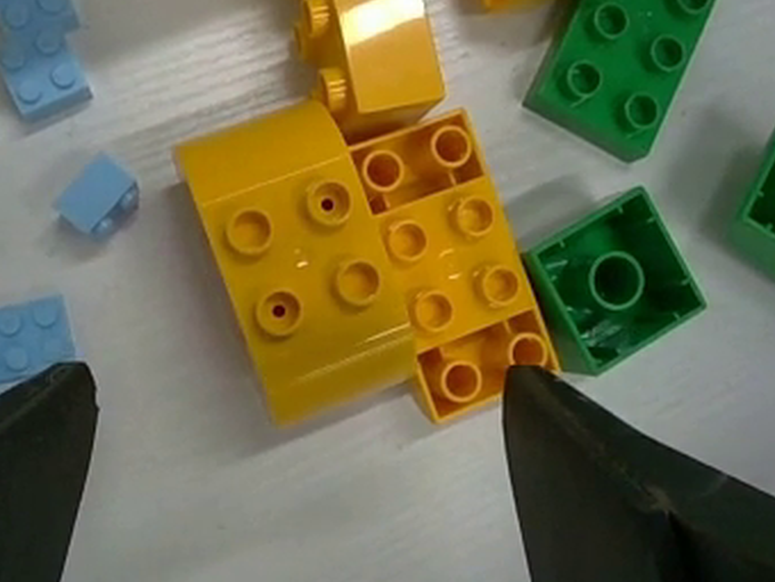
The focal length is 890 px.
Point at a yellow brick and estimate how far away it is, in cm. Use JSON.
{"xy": [311, 284], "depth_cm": 17.0}
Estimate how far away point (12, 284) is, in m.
0.198
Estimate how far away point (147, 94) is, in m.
0.205
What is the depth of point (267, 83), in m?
0.209
